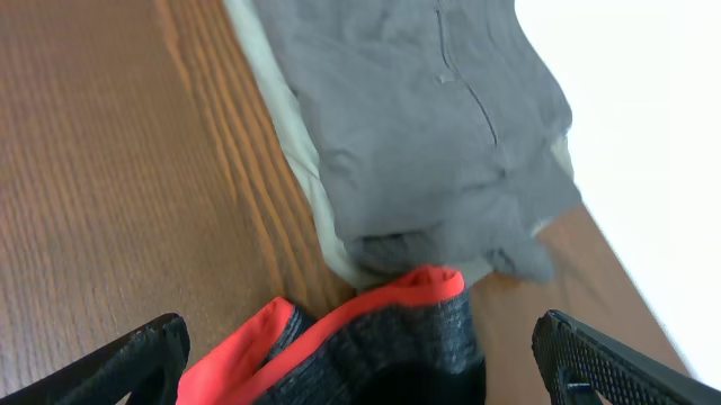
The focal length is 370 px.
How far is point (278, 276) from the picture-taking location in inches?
8.56

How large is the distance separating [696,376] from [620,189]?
7.88 inches

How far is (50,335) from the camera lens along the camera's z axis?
0.528 feet

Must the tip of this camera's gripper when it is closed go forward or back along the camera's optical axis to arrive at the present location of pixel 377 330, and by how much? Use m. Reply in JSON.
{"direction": "forward", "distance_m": 0.096}

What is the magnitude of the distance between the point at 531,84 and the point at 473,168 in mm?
120

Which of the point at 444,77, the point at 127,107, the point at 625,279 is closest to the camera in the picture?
the point at 127,107

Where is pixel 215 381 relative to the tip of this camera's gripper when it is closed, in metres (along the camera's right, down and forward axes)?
(-0.069, 0.051, 0.077)

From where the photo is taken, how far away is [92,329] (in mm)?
168

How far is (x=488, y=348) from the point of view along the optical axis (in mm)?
264

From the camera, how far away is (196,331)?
0.187 meters

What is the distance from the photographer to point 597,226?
1.285 ft

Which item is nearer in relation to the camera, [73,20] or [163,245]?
[163,245]

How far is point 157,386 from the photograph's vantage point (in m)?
0.083

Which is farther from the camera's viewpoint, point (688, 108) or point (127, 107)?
point (688, 108)

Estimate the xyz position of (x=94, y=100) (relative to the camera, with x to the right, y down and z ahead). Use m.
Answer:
(-0.156, -0.060, 0.210)

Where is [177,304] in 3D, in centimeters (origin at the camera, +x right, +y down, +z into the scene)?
(-9.6, 5.2, 18.8)

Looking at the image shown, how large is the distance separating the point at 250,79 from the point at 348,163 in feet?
0.394

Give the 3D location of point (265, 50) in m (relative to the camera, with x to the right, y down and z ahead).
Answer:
(-0.067, -0.104, 0.247)

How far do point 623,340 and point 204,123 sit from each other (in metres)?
0.400

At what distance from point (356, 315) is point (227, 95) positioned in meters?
0.172

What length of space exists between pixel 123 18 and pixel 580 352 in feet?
0.996

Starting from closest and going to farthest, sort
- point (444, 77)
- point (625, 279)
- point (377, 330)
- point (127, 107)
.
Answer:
point (377, 330) < point (127, 107) < point (444, 77) < point (625, 279)

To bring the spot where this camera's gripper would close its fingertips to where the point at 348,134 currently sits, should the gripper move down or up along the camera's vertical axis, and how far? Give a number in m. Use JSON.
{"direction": "up", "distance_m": 0.072}

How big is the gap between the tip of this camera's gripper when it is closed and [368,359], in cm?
10.5

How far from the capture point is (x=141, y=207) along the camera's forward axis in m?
0.198

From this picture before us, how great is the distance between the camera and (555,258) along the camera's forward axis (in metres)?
0.339

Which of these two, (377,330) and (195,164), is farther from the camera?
(195,164)
